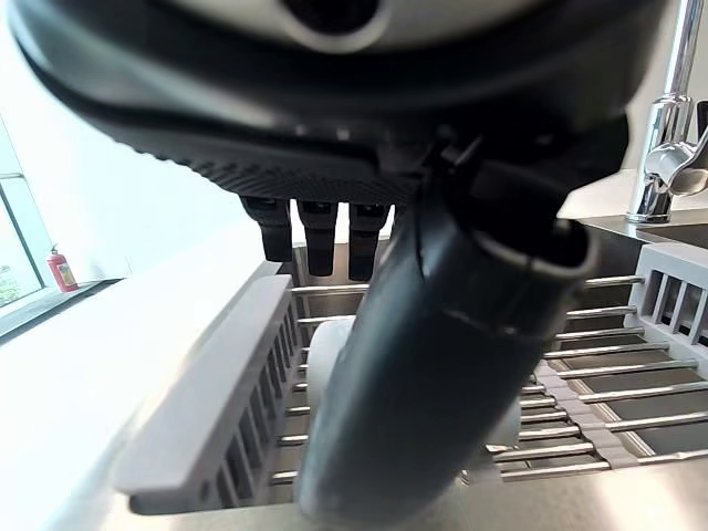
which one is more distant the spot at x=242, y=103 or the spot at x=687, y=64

spot at x=687, y=64

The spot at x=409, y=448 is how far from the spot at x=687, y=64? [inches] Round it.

21

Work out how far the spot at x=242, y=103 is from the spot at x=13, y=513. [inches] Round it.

8

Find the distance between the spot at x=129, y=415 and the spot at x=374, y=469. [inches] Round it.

4

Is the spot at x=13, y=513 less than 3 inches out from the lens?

No.

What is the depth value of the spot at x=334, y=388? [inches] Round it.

3

